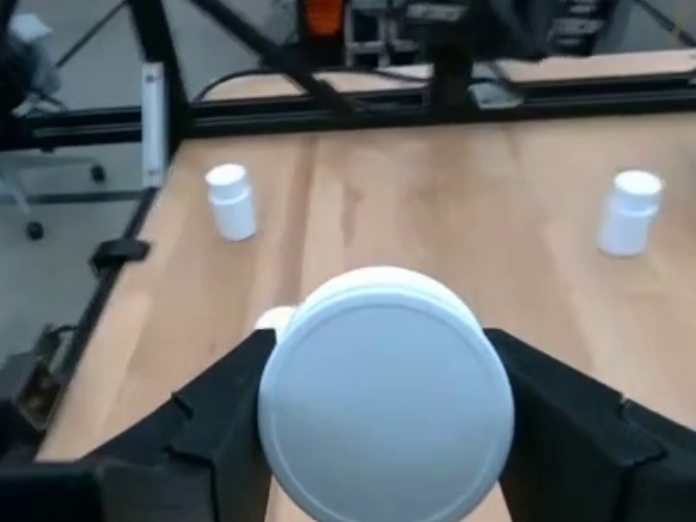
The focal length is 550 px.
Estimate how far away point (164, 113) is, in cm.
67.3
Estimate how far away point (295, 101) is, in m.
0.75
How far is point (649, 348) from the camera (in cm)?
42.4
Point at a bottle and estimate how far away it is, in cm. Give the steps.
Position in the image: (632, 205)
Edge pixels: (616, 254), (644, 170)
Size in pixels = sqrt((644 - 616)^2 + (254 - 170)^2) = 89 px
Real size: about 7.7 cm
Depth = focal length * real size / size in pixels = 550 * 7.7 / 89 = 47.6 cm
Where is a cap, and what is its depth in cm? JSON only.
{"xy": [384, 393], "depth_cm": 7.6}
